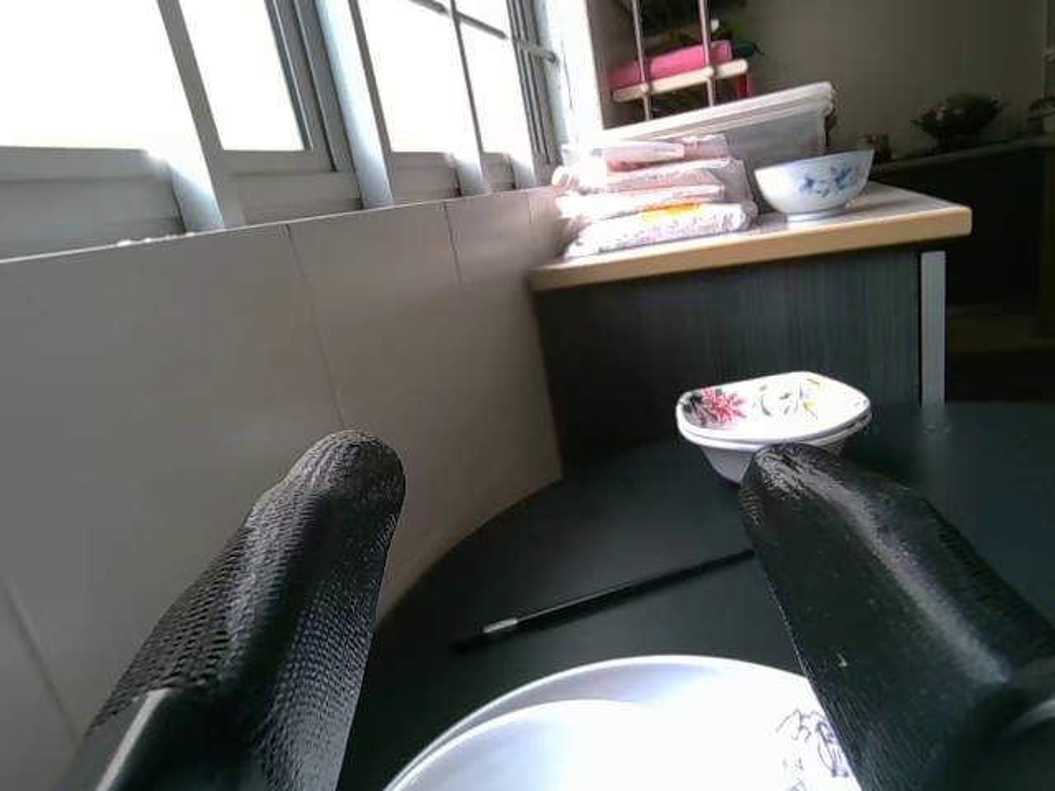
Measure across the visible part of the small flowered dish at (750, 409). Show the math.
Physical size ~ 13.8 cm
Edges: (676, 415), (867, 402)
Size in the image = sqrt((867 - 676)**2 + (415 - 402)**2) = 191 px
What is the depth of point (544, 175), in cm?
101.5
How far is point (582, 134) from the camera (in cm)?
110.3
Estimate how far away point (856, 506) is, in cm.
7.3
